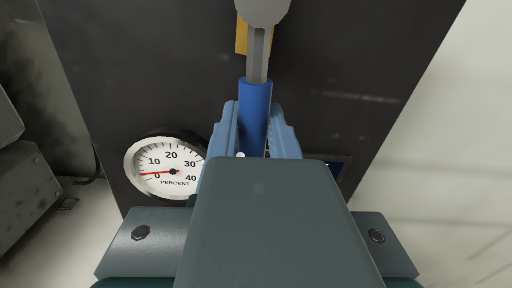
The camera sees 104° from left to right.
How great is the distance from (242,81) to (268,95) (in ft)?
0.060

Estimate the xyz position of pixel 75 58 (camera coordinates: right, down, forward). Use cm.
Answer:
(-14.9, -7.0, 16.7)

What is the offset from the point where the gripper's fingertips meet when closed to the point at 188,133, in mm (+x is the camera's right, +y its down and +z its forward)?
(-65, 16, 37)

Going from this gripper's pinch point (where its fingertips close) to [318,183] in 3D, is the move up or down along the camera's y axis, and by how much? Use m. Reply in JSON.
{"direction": "down", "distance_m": 0.036}

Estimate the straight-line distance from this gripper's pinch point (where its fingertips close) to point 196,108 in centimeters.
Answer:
6.2

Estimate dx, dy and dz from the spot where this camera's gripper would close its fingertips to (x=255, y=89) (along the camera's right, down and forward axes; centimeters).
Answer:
(0.2, -0.6, -4.4)

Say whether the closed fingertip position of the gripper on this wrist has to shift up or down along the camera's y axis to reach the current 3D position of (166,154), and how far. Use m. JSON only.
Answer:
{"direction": "down", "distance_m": 0.038}

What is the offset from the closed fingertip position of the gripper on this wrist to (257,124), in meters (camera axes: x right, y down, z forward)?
(0.004, 0.014, -0.031)

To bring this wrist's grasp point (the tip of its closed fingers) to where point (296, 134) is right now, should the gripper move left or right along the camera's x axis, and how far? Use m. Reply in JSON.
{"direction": "right", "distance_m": 0.046}

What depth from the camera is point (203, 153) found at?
0.648 ft

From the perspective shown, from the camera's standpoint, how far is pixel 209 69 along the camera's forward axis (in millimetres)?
175

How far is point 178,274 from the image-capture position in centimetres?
2.9

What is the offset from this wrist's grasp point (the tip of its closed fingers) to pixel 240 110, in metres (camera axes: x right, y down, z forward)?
(-0.008, 0.005, -0.031)

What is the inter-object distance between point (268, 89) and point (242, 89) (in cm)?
1.6

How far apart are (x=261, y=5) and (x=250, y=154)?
9.1cm

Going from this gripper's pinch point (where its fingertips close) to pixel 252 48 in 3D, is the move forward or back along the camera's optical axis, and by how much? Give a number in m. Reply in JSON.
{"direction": "back", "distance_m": 0.053}

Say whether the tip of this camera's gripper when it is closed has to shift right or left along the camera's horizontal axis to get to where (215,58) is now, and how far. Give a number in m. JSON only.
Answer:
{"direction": "left", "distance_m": 0.031}

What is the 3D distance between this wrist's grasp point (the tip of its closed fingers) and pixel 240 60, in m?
0.045

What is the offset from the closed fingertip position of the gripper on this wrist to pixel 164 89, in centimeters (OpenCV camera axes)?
(-8.0, -2.2, 1.7)

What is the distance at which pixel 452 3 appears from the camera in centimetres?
15.3
